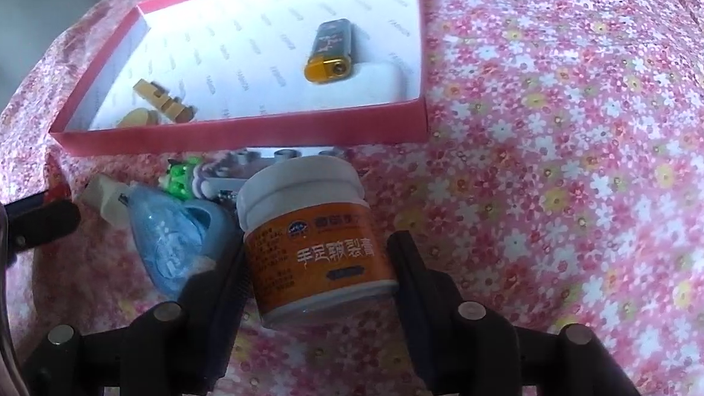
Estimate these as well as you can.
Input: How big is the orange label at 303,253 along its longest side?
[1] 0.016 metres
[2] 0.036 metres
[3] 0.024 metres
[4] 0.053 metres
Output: [2] 0.036 metres
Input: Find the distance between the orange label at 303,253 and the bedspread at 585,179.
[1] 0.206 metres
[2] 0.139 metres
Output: [2] 0.139 metres
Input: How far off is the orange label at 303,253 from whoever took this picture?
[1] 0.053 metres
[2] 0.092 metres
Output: [2] 0.092 metres
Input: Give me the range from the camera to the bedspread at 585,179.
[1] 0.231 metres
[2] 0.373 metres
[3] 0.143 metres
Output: [3] 0.143 metres
